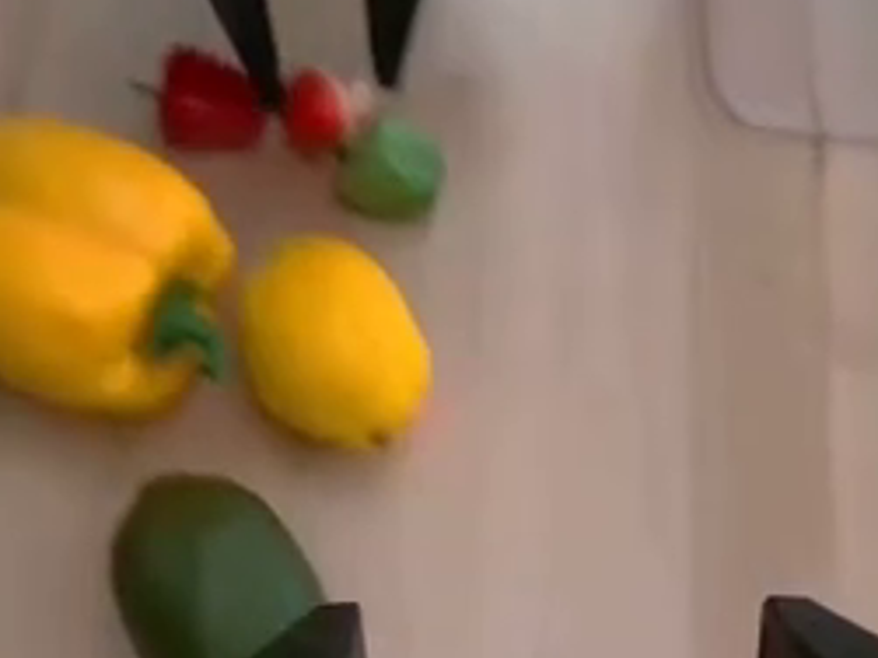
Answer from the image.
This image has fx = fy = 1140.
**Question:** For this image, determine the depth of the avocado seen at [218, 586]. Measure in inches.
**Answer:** 11.5

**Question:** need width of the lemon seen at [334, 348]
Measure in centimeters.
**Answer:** 5.3

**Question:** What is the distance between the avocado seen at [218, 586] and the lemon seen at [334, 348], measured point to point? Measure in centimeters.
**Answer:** 7.7

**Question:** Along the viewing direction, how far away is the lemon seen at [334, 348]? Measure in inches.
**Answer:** 12.7

